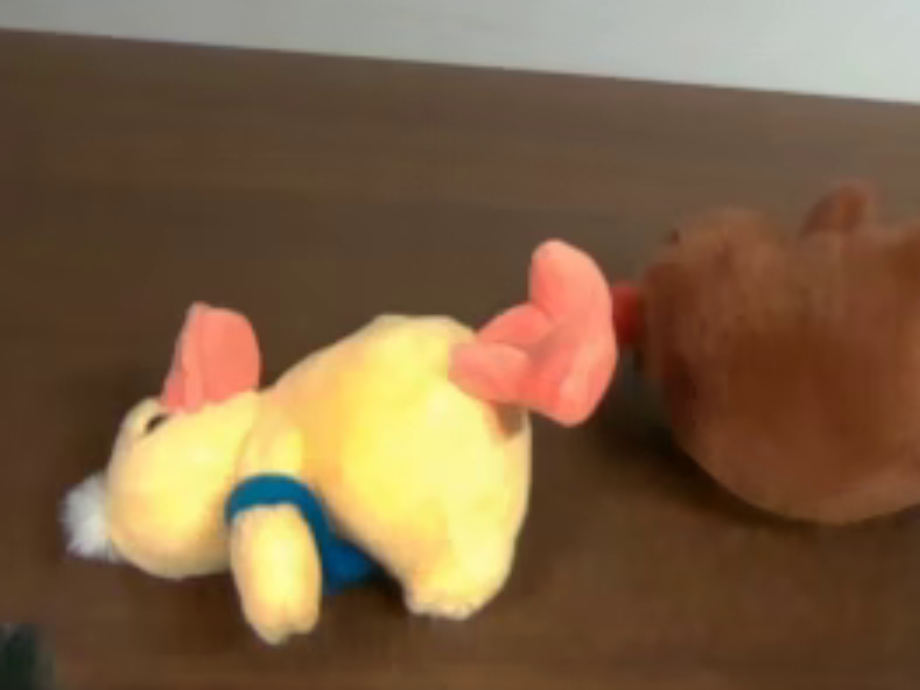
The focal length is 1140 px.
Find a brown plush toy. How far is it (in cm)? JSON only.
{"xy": [799, 330], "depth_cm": 32.8}
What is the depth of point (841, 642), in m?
0.315
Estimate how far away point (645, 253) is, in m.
0.479
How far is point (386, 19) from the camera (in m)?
0.620
